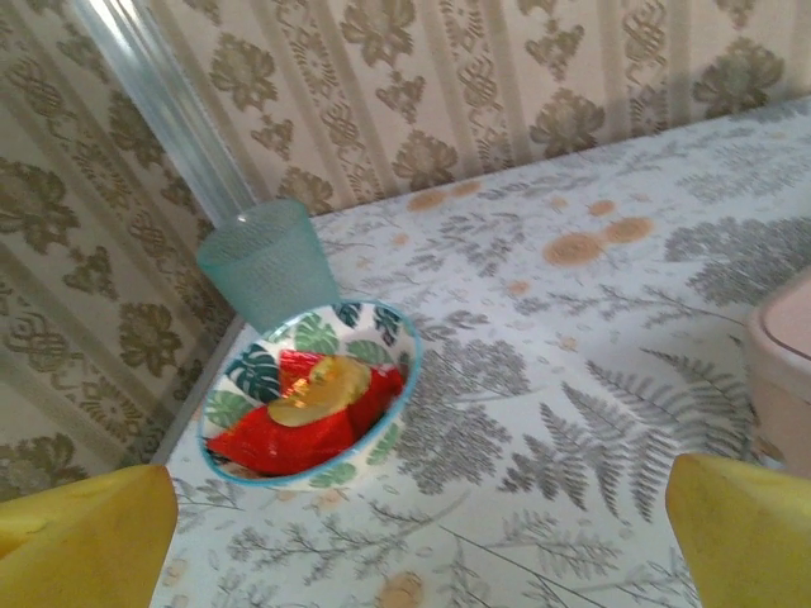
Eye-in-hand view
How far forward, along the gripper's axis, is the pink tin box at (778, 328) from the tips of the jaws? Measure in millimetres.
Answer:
64 mm
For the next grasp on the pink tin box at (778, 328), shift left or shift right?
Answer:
Right
